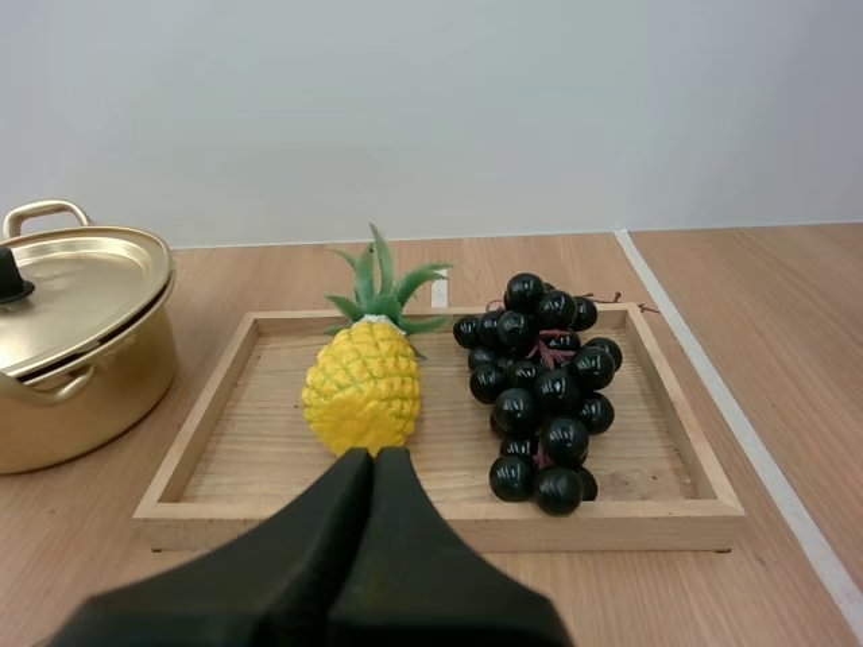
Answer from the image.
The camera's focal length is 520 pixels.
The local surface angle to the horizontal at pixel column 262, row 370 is 0 degrees.
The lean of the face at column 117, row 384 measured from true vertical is 14 degrees.
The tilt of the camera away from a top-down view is 55 degrees.
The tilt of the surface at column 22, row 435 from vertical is 15 degrees.
